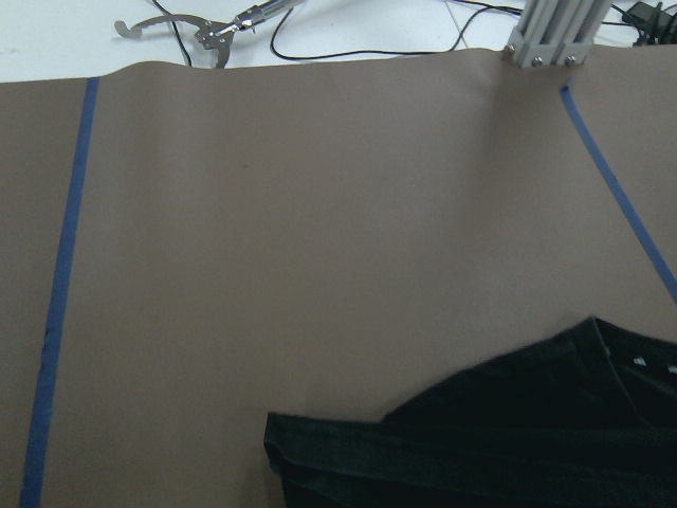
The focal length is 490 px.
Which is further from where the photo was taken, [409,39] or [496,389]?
[409,39]

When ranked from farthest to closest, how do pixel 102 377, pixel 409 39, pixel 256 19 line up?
pixel 409 39
pixel 256 19
pixel 102 377

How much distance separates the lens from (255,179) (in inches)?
14.27

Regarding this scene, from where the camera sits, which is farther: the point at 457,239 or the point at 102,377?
the point at 457,239

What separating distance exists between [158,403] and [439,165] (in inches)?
10.10

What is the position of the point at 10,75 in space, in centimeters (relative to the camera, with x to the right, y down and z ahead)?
(-37.5, -20.7, 55.7)

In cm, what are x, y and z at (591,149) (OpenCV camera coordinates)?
(20.3, -8.6, 39.6)

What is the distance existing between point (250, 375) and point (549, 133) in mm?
304

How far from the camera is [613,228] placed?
355mm

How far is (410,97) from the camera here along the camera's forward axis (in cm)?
41.8

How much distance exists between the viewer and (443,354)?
0.981 feet

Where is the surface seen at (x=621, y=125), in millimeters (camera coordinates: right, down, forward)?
(237, -111, 412)

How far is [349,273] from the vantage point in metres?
0.325

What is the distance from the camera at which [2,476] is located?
0.822 feet

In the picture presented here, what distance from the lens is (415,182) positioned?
14.52 inches

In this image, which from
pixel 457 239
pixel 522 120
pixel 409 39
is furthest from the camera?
pixel 409 39

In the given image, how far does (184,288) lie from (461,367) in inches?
7.03

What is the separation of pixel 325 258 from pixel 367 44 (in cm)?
40.4

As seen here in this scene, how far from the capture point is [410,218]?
35.1 cm

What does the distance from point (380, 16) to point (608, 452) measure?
23.19 inches

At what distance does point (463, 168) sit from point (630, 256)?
13.2 cm

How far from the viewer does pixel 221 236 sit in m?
0.334

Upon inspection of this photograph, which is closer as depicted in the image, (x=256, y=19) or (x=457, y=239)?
(x=457, y=239)
